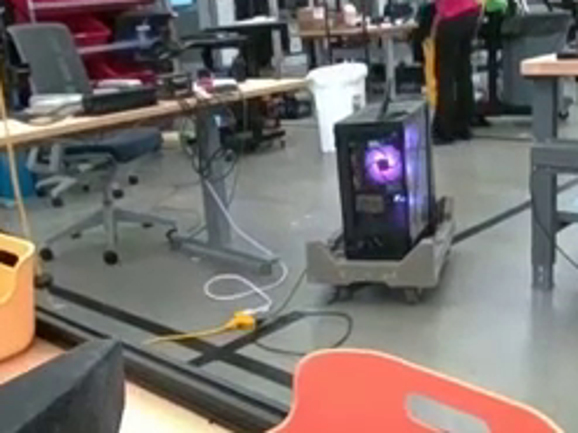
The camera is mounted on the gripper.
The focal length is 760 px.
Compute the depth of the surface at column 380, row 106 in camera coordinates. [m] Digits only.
2.654

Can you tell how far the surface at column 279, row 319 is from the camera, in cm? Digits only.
254.5

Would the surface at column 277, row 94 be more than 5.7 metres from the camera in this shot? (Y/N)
N

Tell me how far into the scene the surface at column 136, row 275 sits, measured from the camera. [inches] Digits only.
121.4

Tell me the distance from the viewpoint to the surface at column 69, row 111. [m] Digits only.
2.591

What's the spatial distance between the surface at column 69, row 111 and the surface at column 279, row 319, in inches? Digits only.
39.5

